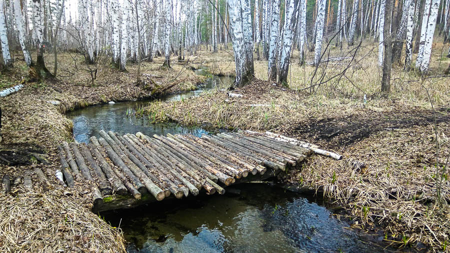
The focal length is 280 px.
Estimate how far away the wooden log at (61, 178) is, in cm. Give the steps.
Opposite edges: (55, 172), (66, 184)
Physical size ~ 25.7 cm
Size in pixels = sqrt((66 - 55)**2 + (184 - 172)**2) = 16 px
Distance = focal length * physical size / size in pixels = 280 * 25.7 / 16 = 449.8 cm
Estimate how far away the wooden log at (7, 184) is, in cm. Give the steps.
Opposite edges: (6, 174), (6, 192)
Physical size ~ 24.9 cm
Size in pixels = 192 - 174 = 18 px
Distance = focal length * physical size / size in pixels = 280 * 24.9 / 18 = 387.3 cm
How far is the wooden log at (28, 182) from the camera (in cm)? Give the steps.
Opposite edges: (25, 171), (30, 190)
Physical size ~ 29.1 cm
Size in pixels = sqrt((30 - 25)**2 + (190 - 171)**2) = 20 px
Distance = focal length * physical size / size in pixels = 280 * 29.1 / 20 = 407.4 cm
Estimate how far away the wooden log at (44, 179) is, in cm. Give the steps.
Opposite edges: (37, 168), (49, 191)
Physical size ~ 38.4 cm
Size in pixels = sqrt((49 - 37)**2 + (191 - 168)**2) = 26 px
Distance = focal length * physical size / size in pixels = 280 * 38.4 / 26 = 413.5 cm
